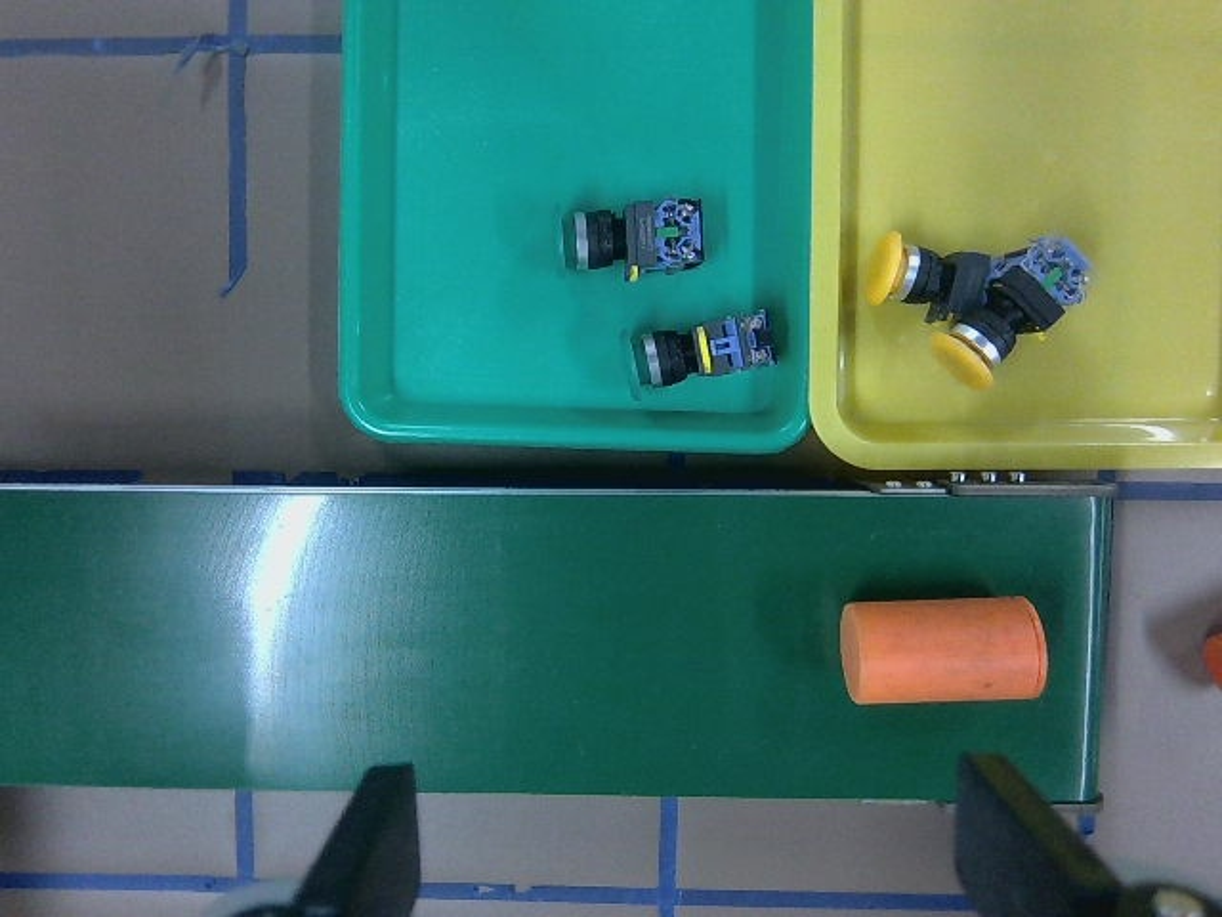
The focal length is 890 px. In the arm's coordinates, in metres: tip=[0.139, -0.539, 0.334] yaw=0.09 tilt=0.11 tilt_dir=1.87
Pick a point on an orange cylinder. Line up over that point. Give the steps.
Orange cylinder: at (930, 650)
Spot straight below the gripper: (655, 575)
Offset right in the image ≈ 0.124 m
Offset up in the image ≈ -0.034 m
Image right, in the arm's axes = (cos(yaw), sin(yaw)) = (cos(0.09), sin(0.09)) = (0.996, 0.090)
Image up, in the arm's axes = (-sin(yaw), cos(yaw)) = (-0.090, 0.996)
Move = offset right × image right + offset up × image up = 0.124 × (0.996, 0.090) + (-0.034) × (-0.090, 0.996) = (0.127, -0.023) m
New position = tip + move = (0.139, -0.539) + (0.127, -0.023) = (0.266, -0.562) m
Distance to move = √(0.127² + (-0.023)²) = 0.129 m
Lined up before the move (within 0.02 m)? 0.129 ≥ 0.02, so no
